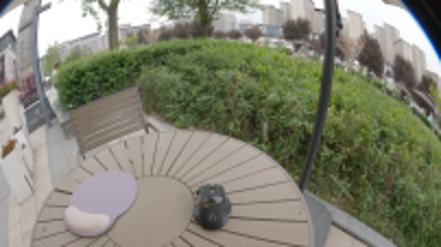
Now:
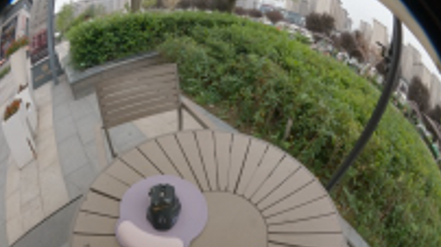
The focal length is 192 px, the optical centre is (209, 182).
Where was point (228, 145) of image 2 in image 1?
[169, 141]
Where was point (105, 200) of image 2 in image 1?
[63, 195]
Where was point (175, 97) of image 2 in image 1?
[140, 117]
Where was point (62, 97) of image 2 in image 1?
[55, 138]
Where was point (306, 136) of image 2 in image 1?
[282, 134]
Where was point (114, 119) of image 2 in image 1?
[89, 143]
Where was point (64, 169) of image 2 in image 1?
hidden
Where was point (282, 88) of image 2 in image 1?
[253, 94]
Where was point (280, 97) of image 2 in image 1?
[252, 103]
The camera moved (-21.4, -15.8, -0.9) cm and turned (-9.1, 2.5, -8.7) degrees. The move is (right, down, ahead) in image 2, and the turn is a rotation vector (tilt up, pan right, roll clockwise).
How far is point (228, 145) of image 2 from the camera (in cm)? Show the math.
Same point in image 1: (169, 141)
Lens distortion: small
Without the rotation = (169, 141) rotated by (9.1, -2.5, 8.7) degrees = (167, 101)
Disparity in x = 167 - 228 = -61 px
Pixels from centre = 167 - 209 = -42 px
Depth = (focal length * move right - pixels from centre * move ahead) / disparity = (192 * (-21.4) - (-42) * (-0.9)) / (-61) = (-4108.8 - 37.8) / (-61) = -4146.6 / (-61) = 68.0 cm
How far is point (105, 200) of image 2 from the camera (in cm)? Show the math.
Same point in image 1: (63, 195)
Lens distortion: too large to triangulate
Estimated depth ~ 47.6 cm
